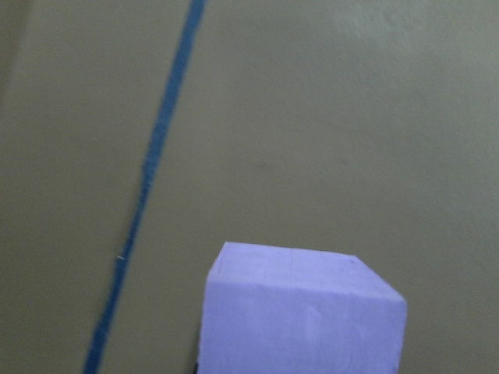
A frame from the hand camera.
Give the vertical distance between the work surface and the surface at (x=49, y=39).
0.000 metres
